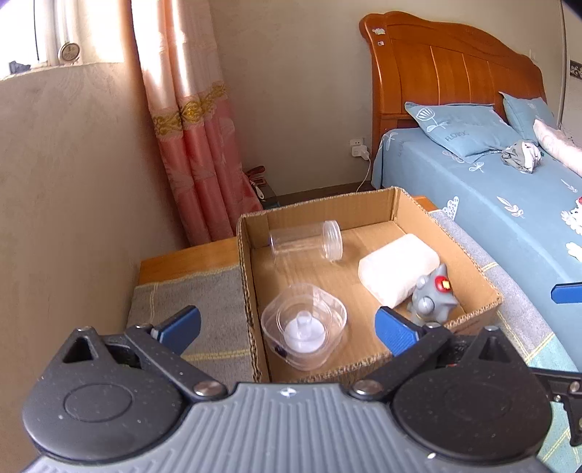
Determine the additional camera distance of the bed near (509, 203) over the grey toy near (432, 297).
0.386 m
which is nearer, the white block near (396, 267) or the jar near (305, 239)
the white block
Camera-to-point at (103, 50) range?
0.311 m
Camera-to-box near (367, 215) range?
0.387 m
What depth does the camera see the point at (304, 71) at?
1.015 m
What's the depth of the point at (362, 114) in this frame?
1.174 m
